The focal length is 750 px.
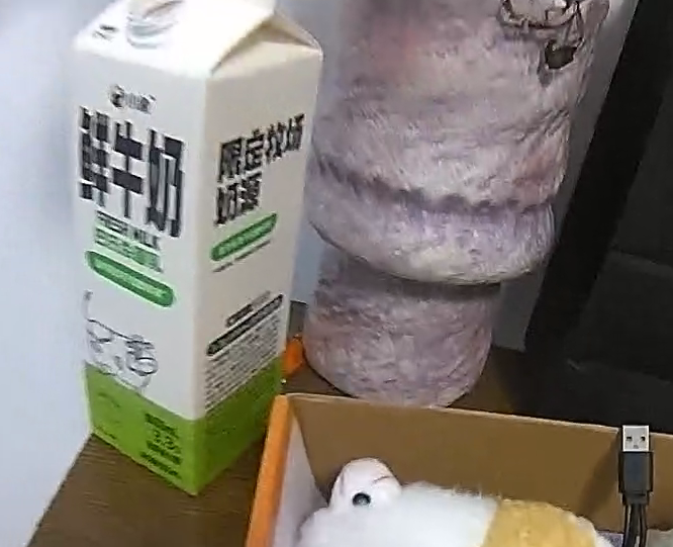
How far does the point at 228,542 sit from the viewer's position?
1.062 ft

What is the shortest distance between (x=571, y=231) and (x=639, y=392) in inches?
4.06

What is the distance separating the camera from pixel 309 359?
0.432m

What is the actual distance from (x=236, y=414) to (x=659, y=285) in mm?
211

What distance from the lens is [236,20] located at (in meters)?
0.249

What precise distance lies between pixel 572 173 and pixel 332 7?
168mm

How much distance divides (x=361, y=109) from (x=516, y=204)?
0.082 metres

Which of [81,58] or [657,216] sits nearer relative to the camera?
[81,58]

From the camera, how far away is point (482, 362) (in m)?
0.424

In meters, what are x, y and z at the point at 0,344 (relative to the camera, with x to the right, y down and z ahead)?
(-0.289, 0.050, 0.603)

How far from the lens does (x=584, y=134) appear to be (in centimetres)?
41.3

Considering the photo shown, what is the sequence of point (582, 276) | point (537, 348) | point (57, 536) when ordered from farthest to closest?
point (537, 348) > point (582, 276) > point (57, 536)

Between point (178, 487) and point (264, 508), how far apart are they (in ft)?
0.345

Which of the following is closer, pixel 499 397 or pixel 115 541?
pixel 115 541

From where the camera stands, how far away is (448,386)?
1.347 feet

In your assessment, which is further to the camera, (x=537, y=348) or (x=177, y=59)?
(x=537, y=348)

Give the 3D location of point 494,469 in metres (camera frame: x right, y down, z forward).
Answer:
(0.069, 0.086, 0.321)

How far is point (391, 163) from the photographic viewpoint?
325mm

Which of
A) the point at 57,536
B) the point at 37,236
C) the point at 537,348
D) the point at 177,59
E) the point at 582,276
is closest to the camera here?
the point at 177,59

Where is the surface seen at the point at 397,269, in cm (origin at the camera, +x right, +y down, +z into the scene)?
(2.8, -0.2, 34.9)

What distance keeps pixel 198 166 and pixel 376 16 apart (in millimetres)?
105

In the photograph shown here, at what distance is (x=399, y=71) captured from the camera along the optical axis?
30.7cm

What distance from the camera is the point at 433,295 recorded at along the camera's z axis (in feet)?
1.227
